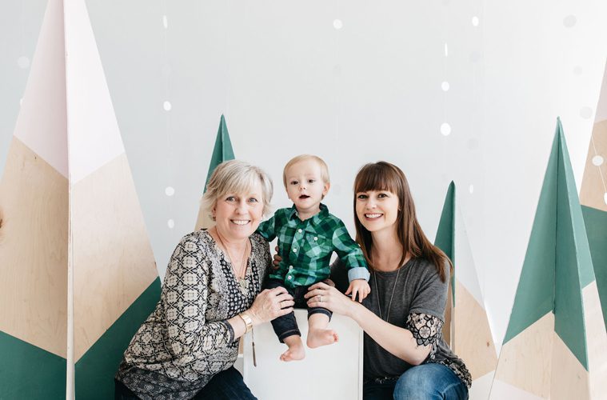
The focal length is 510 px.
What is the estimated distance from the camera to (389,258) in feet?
5.94

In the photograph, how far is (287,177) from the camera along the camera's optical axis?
1.75 metres

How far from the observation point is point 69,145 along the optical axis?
5.12 ft

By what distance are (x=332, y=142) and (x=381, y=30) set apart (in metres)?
0.59

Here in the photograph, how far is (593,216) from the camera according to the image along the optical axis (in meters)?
1.95

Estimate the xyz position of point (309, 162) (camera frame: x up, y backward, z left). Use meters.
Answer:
(0.13, -1.71, -0.02)

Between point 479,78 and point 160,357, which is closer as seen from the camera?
point 160,357

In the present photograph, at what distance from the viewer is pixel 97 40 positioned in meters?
2.41

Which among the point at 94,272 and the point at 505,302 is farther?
the point at 505,302

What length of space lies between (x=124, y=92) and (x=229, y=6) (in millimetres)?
650

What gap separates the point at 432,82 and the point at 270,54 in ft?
2.61

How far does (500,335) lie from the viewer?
2670 mm

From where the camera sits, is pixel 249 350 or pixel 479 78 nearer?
pixel 249 350

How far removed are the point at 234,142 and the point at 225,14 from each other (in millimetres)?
615

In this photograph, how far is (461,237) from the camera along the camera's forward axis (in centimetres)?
223

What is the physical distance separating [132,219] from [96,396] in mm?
627

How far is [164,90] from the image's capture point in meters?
2.45

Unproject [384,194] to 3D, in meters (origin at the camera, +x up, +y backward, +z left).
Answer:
(0.02, -1.73, -0.27)

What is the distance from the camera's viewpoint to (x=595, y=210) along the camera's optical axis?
1.95 metres

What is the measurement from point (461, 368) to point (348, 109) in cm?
130

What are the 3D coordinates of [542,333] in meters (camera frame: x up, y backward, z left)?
(-0.43, -1.67, -0.78)
